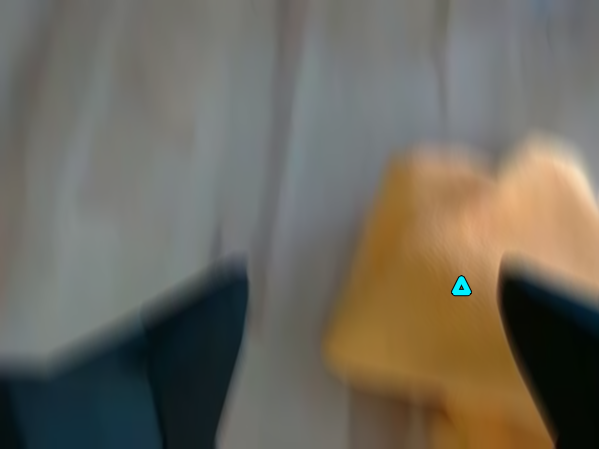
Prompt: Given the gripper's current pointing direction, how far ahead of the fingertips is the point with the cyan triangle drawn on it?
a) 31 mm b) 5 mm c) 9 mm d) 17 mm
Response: a

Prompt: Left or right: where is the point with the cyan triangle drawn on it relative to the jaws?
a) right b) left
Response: a

